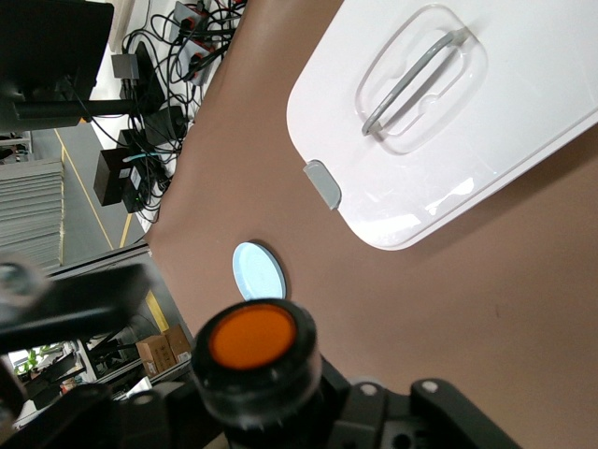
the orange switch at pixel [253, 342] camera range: 9.7 cm
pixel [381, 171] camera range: 38.5 cm
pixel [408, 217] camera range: 37.8 cm
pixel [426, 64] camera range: 29.2 cm
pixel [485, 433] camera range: 8.9 cm
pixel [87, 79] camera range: 92.7 cm
